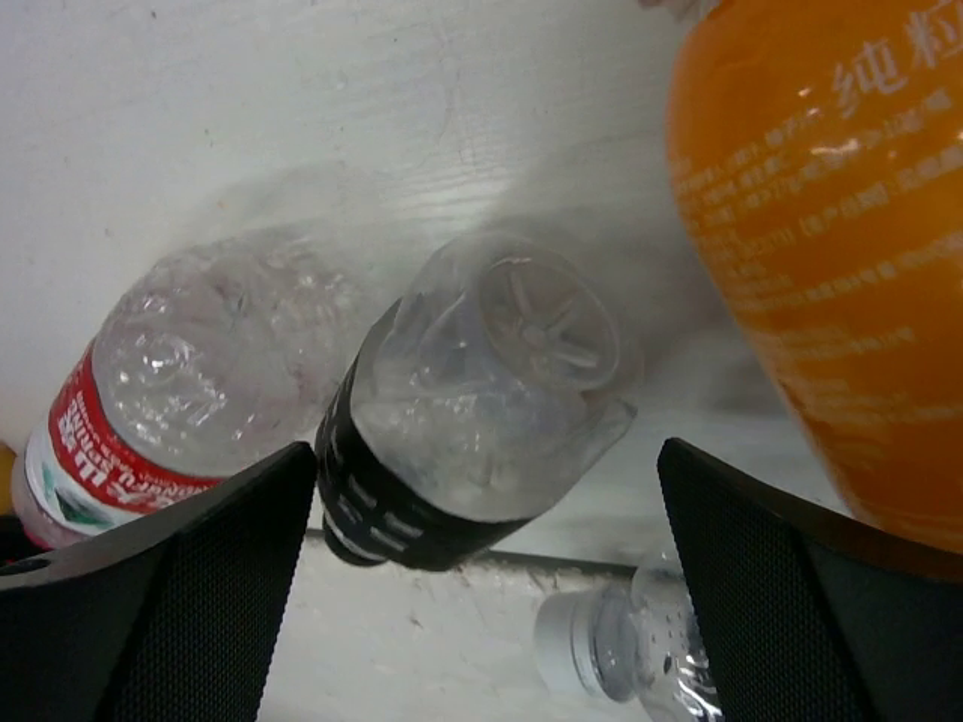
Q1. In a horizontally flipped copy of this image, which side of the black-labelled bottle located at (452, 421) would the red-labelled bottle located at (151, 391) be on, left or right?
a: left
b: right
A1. b

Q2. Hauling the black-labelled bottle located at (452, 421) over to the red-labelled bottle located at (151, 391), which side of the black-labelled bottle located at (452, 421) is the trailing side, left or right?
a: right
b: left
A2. a

